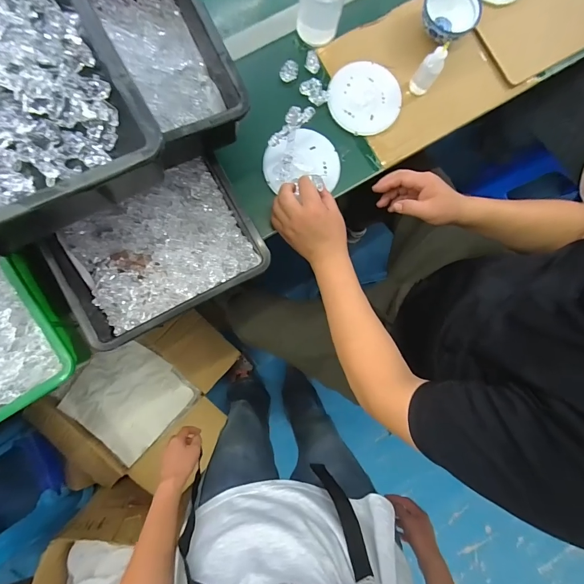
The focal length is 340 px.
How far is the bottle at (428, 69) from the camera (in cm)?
59.2
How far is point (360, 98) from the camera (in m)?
0.62
